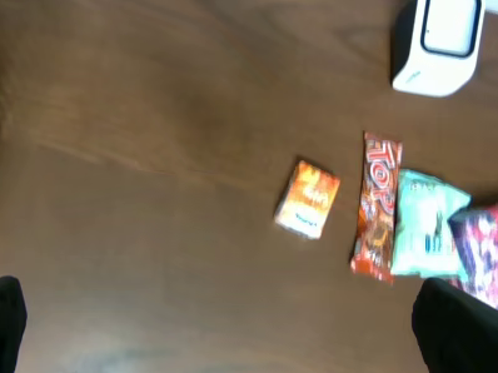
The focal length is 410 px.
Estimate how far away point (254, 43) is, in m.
0.542
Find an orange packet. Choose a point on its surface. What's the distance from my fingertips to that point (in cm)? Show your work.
Where the fingertips would meet: pixel (213, 299), depth ≈ 9.5 cm
Orange packet: pixel (303, 210), depth ≈ 46.4 cm
Ahead = object depth - fingertip depth = 46.4 - 9.5 = 36.9 cm
Right of the fingertips ≈ 9.9 cm
Down from the fingertips ≈ 2.9 cm
Distance = √(ahead² + right² + down²) = √(36.9² + 9.9² + 2.9²) = 38.3 cm
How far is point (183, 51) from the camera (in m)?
0.526
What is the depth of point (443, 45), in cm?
49.4
